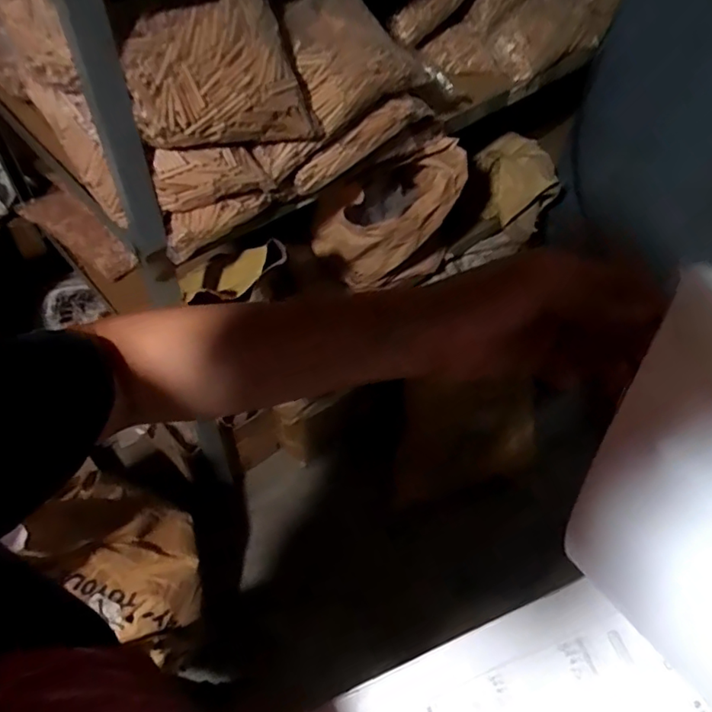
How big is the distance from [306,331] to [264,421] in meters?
1.03

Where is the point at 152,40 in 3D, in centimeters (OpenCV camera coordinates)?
(-23.1, -35.8, 63.6)

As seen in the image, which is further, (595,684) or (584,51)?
(584,51)

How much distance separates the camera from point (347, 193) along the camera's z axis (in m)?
1.07

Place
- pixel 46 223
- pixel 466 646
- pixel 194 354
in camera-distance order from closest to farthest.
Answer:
pixel 466 646 → pixel 194 354 → pixel 46 223

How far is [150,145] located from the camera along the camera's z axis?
700mm

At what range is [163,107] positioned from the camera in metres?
0.65

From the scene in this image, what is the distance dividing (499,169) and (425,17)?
0.38 meters

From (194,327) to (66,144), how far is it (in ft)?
1.74

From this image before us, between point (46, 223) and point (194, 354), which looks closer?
point (194, 354)

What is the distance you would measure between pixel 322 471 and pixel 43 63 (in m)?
1.09

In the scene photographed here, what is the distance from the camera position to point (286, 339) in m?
0.35

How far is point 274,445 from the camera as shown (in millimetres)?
1443

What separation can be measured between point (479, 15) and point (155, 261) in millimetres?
848

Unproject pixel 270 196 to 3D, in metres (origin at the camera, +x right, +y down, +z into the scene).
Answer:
(-0.130, -0.242, 0.848)

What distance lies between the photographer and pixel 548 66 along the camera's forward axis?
1208mm

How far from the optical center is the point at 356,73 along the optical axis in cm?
77.7

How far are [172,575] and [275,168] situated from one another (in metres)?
0.74

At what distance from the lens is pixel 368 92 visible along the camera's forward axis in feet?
2.63

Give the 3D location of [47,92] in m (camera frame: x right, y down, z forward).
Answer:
(-0.394, -0.336, 0.714)

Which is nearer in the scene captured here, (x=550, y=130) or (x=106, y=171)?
(x=106, y=171)

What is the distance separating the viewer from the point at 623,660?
282 millimetres

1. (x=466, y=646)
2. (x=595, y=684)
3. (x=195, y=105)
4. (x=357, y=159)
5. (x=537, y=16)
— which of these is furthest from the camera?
(x=537, y=16)
